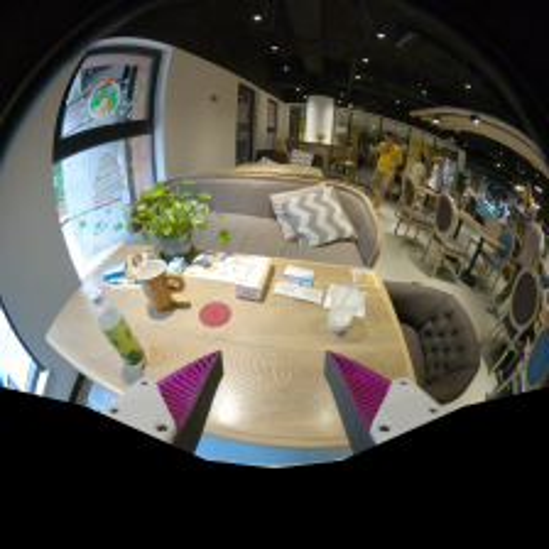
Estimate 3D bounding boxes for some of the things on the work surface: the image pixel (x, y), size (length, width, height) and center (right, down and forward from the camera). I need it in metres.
green bottle: [113, 324]; [0.062, 0.039, 0.215]; [-0.317, 0.130, 0.346] m

